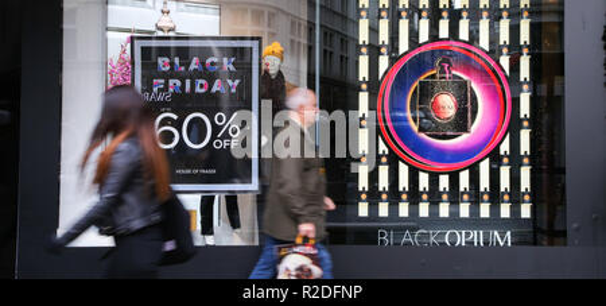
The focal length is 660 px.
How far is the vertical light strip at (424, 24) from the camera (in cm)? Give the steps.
Opposite edges: (424, 0), (423, 42)
Real size ≈ 39.5 cm
Size in pixels = √((424 - 423)² + (42 - 0)²) = 42 px
Distance = focal length × real size / size in pixels = 660 × 39.5 / 42 = 620.7 cm
